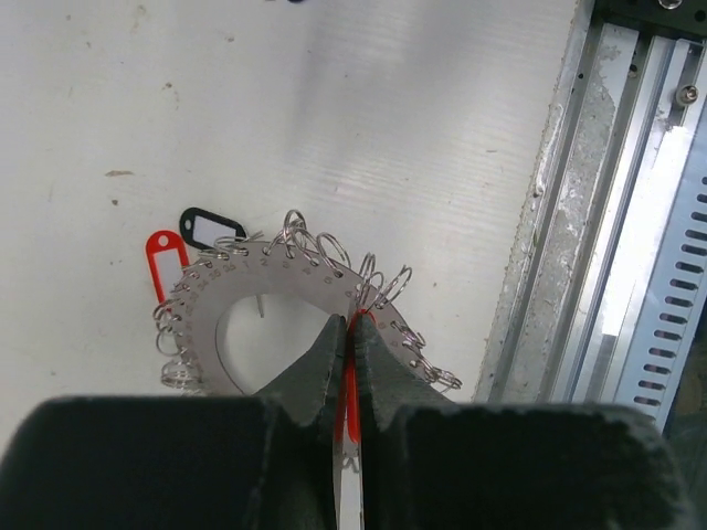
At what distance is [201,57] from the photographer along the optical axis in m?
0.237

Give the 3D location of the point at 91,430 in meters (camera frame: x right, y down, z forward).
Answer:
(-0.020, 0.012, 0.033)

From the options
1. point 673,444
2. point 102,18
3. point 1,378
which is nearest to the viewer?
point 102,18

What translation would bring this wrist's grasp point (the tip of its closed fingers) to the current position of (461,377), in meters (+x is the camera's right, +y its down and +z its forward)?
(0.066, 0.048, 0.116)

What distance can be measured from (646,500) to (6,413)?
332 millimetres

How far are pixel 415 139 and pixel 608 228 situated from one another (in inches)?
5.08

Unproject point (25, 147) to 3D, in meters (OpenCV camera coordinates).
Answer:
(-0.184, -0.068, 0.240)

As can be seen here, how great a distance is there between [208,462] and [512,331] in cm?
26.0

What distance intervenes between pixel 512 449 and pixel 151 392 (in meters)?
0.271

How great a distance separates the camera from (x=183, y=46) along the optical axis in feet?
0.775

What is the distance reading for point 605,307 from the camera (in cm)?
26.6

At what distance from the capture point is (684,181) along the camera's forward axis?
25.7 centimetres

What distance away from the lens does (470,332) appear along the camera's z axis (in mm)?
262

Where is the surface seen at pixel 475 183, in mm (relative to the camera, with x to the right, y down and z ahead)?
(71, -50, 251)

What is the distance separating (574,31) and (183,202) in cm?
24.4

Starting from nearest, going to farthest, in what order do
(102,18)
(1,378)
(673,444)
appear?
(102,18) → (1,378) → (673,444)

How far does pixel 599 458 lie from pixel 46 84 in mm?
301

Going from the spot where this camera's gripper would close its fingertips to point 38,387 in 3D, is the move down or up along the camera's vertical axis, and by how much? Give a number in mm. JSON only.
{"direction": "down", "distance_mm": 53}

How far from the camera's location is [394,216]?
0.252 metres

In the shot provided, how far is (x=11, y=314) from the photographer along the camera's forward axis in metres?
0.251

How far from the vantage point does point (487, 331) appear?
263mm

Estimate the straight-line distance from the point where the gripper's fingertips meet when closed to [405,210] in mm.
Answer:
118

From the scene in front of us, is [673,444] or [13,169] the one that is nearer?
[13,169]

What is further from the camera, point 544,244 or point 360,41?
point 544,244

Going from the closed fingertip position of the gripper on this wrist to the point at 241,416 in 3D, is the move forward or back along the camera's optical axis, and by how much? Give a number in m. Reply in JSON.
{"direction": "back", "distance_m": 0.116}

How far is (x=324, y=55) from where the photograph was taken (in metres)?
0.239

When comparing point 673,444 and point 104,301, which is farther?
point 673,444
